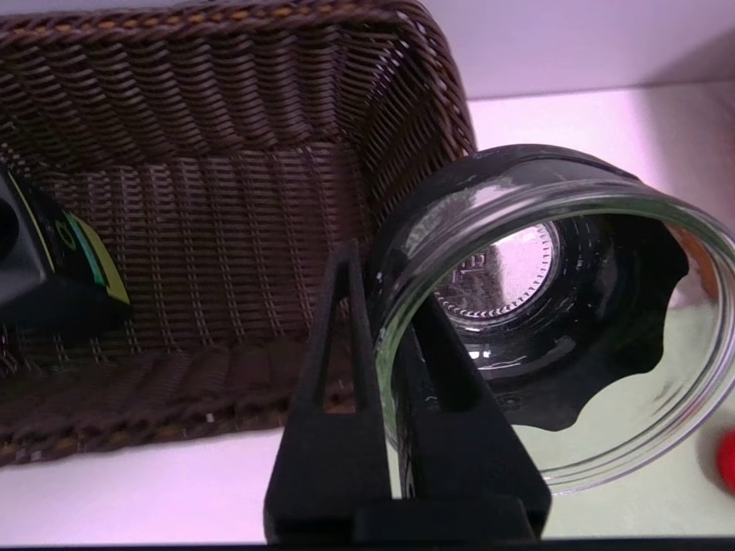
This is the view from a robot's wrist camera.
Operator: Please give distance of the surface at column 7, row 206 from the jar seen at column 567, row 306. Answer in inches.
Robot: 8.1 in.
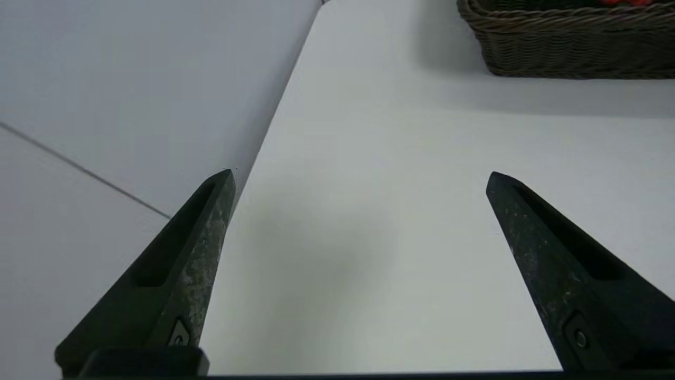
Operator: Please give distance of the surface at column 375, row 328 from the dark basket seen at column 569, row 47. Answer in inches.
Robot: 12.2 in.
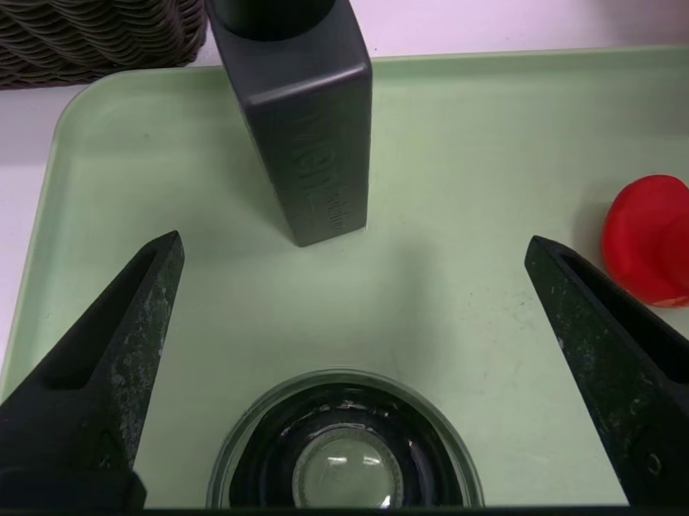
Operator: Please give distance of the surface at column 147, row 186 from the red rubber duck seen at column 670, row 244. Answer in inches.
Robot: 8.6 in.
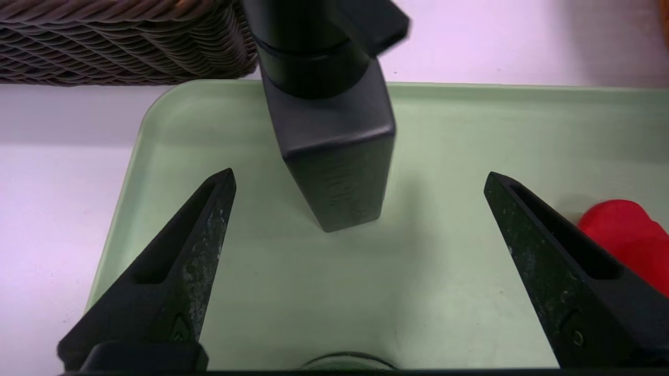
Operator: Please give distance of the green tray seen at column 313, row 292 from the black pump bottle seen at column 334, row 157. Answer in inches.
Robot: 4.2 in.
